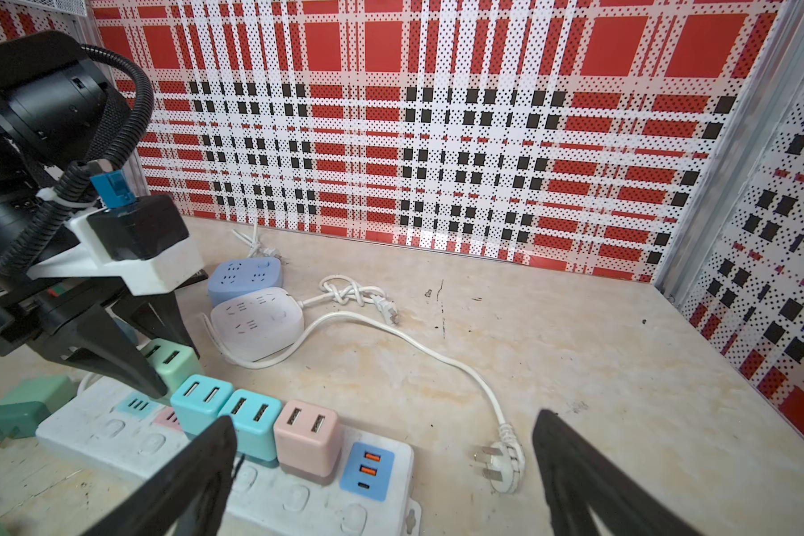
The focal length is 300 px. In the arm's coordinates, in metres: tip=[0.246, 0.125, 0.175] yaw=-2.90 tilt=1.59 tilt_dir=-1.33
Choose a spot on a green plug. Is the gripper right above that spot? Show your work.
Green plug: pixel (28, 404)
Spot straight below the gripper: below the image
Error right in the image ≈ -0.303 m
Error up in the image ≈ 0.128 m
Image right, in the arm's axes = (cos(yaw), sin(yaw)) = (cos(-2.90), sin(-2.90)) = (-0.971, -0.239)
Image up, in the arm's axes = (-sin(yaw), cos(yaw)) = (0.239, -0.971)
Move = error right · image right + error up · image up = -0.303 · (-0.971, -0.239) + 0.128 · (0.239, -0.971) = (0.325, -0.052) m
Target = tip + move = (0.246, 0.125) + (0.325, -0.052) = (0.571, 0.073) m
Distance to move = √(0.325² + (-0.052)²) = 0.329 m
Lined up (within 0.02 m)? 0.329 ≥ 0.02, so no
